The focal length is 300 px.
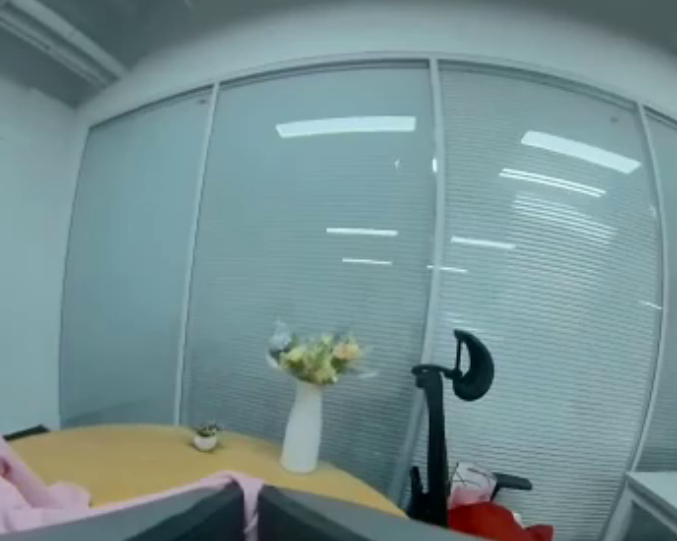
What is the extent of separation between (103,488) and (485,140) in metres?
1.680

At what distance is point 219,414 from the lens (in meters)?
1.165

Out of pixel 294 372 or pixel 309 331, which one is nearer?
pixel 294 372

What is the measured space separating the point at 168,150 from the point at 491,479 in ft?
6.721

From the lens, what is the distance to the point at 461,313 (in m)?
1.134

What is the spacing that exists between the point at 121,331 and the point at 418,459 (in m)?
1.602

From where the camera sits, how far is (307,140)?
1.343 metres

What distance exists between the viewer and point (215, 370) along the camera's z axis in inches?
47.46

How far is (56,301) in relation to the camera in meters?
1.379

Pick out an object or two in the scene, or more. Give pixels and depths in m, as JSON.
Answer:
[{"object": "black office chair", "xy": [437, 451], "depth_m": 0.605}, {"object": "tiny potted plant", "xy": [207, 437], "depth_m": 0.619}]

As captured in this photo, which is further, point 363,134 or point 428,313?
point 363,134

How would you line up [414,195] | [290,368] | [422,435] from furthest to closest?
[414,195] > [422,435] > [290,368]

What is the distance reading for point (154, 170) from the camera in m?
1.444

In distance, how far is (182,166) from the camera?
1420 mm

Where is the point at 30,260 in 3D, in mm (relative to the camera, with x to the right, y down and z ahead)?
(-1860, -184, 1246)

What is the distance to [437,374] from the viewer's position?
30.97 inches

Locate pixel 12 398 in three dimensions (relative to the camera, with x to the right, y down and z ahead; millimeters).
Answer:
(-1937, 676, 982)

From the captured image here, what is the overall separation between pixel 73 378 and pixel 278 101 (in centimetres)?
200.7
